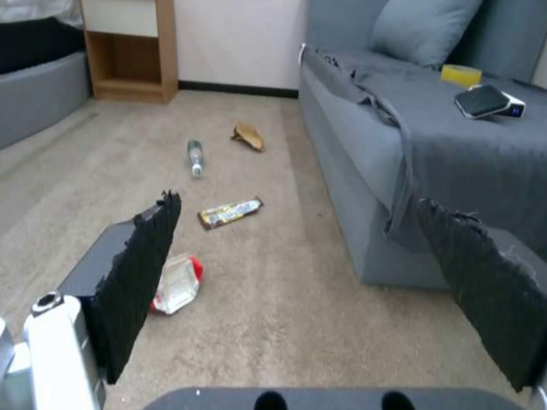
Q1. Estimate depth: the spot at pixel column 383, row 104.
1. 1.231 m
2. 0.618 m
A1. 2

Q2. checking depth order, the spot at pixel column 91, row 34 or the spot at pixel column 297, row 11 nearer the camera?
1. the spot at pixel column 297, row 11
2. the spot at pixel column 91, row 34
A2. 2

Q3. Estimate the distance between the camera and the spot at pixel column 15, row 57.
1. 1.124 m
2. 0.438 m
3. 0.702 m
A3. 1

